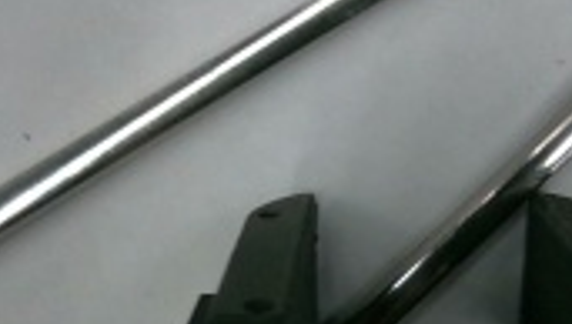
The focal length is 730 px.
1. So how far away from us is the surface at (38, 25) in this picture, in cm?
about 10.7 cm
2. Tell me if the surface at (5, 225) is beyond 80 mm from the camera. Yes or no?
yes
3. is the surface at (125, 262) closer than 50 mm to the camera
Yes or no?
no
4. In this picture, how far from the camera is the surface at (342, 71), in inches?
about 4.1 in
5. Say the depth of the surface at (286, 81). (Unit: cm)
about 10.5 cm
